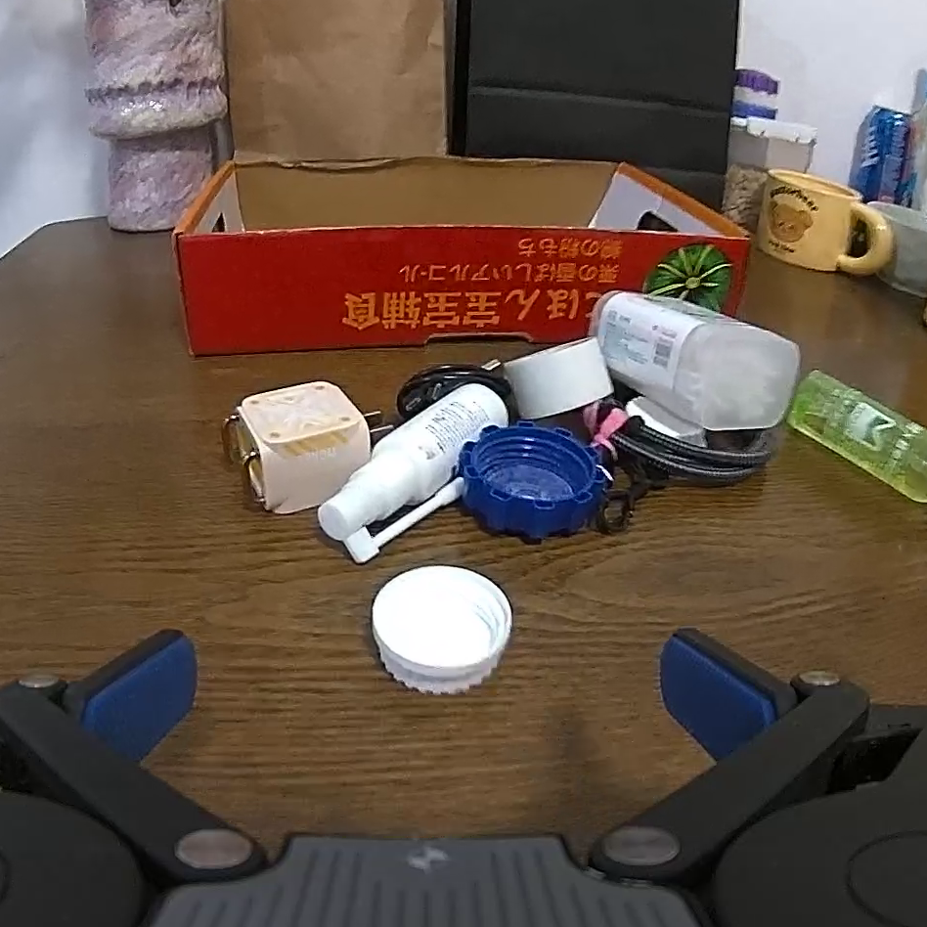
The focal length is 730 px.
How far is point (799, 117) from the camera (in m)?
0.71
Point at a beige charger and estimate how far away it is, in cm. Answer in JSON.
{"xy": [298, 445], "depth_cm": 26.1}
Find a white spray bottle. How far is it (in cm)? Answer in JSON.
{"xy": [416, 455], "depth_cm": 26.6}
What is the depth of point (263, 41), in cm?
58.9
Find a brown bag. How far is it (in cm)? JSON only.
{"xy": [337, 59], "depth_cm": 59.3}
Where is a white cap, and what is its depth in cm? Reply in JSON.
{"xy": [442, 631], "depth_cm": 20.6}
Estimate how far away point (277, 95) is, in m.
0.61
